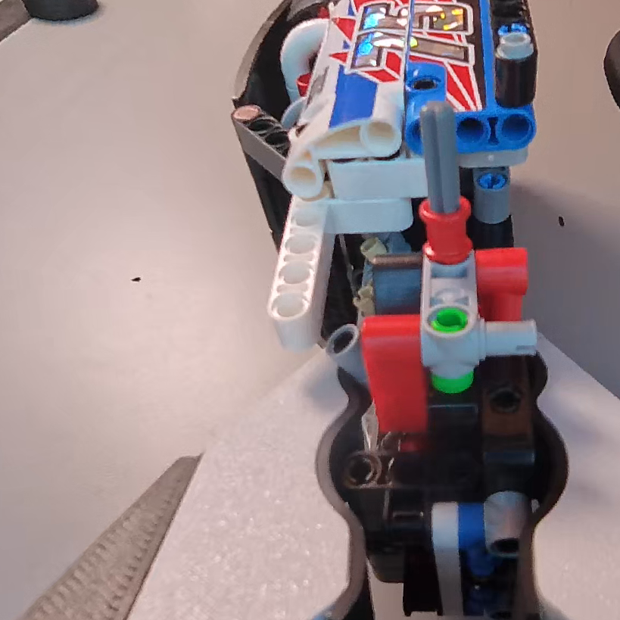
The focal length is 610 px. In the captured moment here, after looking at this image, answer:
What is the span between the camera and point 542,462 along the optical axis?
94 millimetres

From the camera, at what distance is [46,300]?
268mm

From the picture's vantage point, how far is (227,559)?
0.254ft

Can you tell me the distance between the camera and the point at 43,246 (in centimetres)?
29.3

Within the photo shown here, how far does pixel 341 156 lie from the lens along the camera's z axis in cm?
11.8

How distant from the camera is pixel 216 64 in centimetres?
40.8

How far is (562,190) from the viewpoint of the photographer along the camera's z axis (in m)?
0.291

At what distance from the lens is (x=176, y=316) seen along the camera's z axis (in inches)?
9.99

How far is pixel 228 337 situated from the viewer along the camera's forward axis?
0.243 m
